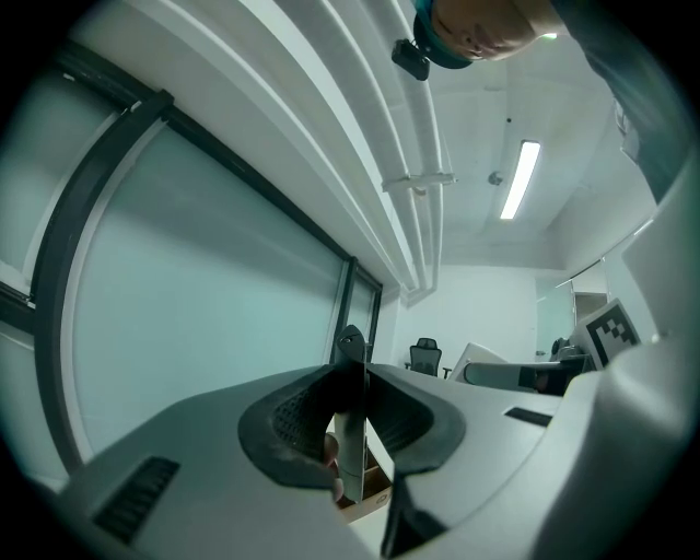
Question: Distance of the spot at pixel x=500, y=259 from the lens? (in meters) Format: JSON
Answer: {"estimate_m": 2.469}

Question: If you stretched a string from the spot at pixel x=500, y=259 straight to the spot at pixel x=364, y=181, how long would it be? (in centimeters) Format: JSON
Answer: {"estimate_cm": 317.0}

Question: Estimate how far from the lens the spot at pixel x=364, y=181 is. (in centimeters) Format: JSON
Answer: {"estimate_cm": 94.4}

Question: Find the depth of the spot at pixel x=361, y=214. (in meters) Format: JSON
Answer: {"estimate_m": 1.132}

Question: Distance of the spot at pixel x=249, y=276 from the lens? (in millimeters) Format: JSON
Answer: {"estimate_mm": 782}

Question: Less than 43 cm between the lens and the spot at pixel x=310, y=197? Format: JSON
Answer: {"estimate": false}

